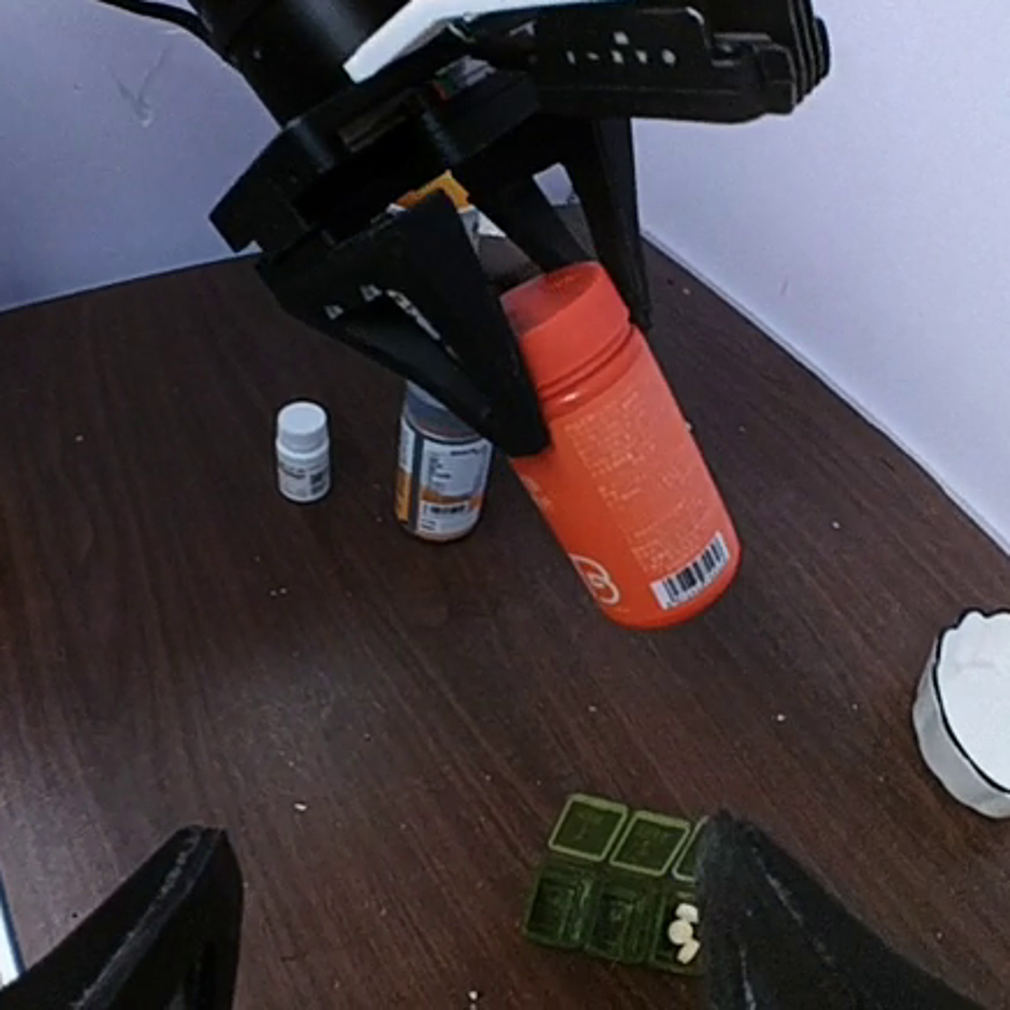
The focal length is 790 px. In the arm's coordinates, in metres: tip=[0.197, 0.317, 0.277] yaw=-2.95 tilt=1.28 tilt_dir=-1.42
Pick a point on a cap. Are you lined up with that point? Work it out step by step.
Cap: at (571, 313)
Spot straight below the gripper: below the picture
Gap right in the picture ≈ 0.029 m
Gap up in the picture ≈ 0.140 m
Picture right, in the arm's axes = (cos(yaw), sin(yaw)) = (cos(-2.95), sin(-2.95)) = (-0.982, -0.190)
Picture up, in the arm's axes = (-sin(yaw), cos(yaw)) = (0.190, -0.982)
Move = gap right * picture right + gap up * picture up = 0.029 * (-0.982, -0.190) + 0.140 * (0.190, -0.982) = (-0.002, -0.143) m
Goal = tip + move = (0.197, 0.317) + (-0.002, -0.143) = (0.195, 0.174) m
Distance to move = sqrt((-0.002)^2 + (-0.143)^2) = 0.143 m
Lined up (within 0.02 m)? 0.143 >= 0.02, so no
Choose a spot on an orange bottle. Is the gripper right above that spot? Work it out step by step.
Orange bottle: at (621, 487)
Spot straight below the gripper: below the picture
Gap right in the picture ≈ 0.050 m
Gap up in the picture ≈ 0.123 m
Picture right, in the arm's axes = (cos(yaw), sin(yaw)) = (cos(-2.95), sin(-2.95)) = (-0.982, -0.190)
Picture up, in the arm's axes = (-sin(yaw), cos(yaw)) = (0.190, -0.982)
Move = gap right * picture right + gap up * picture up = 0.050 * (-0.982, -0.190) + 0.123 * (0.190, -0.982) = (-0.026, -0.130) m
Goal = tip + move = (0.197, 0.317) + (-0.026, -0.130) = (0.171, 0.187) m
Distance to move = sqrt((-0.026)^2 + (-0.130)^2) = 0.133 m
Lined up (within 0.02 m)? 0.133 >= 0.02, so no
